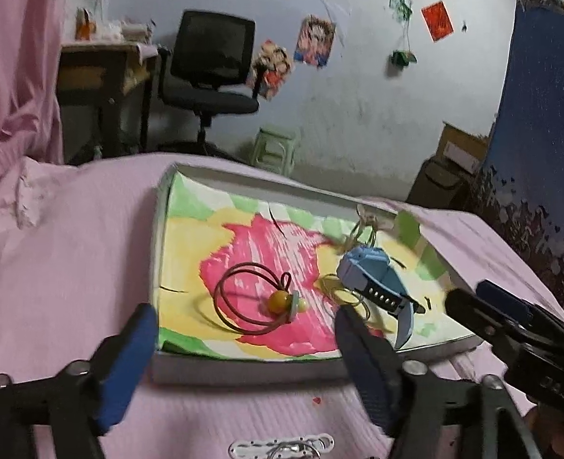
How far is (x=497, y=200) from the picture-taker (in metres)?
1.130

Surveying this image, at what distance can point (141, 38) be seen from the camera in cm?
114.8

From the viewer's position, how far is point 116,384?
66 mm

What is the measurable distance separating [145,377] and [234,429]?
2.28 inches

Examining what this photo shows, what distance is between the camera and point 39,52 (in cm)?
43.9

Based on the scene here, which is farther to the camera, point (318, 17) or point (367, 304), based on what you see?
point (318, 17)

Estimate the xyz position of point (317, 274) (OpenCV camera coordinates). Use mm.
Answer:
(35, 43, 284)

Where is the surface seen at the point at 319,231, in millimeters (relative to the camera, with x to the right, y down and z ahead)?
(45, 3, 361)

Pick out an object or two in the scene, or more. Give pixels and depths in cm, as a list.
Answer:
- white perforated strip (283,446): 13.2 cm
- pink-sheeted bed (57,256): 18.9 cm

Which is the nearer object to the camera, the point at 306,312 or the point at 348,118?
the point at 306,312

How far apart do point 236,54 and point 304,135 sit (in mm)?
826

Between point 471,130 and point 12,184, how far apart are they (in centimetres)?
351.3

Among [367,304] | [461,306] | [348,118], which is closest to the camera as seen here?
[461,306]

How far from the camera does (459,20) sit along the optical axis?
6.178 feet

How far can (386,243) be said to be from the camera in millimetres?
407

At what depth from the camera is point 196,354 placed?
12.9cm

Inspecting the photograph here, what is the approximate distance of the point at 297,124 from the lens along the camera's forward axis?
81.92 inches

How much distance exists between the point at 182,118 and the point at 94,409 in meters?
1.992
